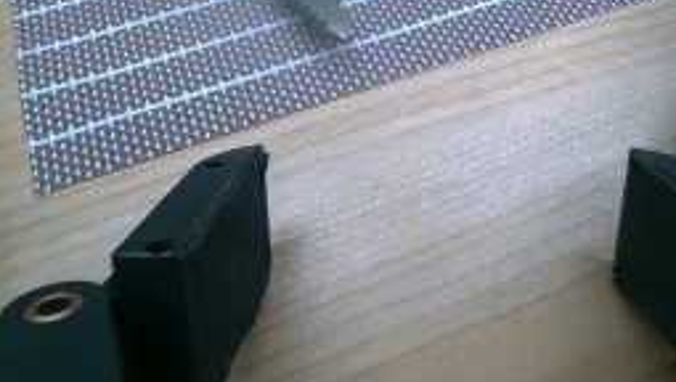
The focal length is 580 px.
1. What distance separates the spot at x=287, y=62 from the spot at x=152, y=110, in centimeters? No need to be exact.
approx. 3 centimeters
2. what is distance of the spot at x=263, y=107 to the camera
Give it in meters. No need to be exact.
approx. 0.12 meters
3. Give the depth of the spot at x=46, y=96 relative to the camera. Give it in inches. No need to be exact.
approx. 5 inches
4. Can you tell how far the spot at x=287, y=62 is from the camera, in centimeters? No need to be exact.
approx. 13 centimeters
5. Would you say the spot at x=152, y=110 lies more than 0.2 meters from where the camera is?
no
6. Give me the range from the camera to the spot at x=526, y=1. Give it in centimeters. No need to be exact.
approx. 13 centimeters
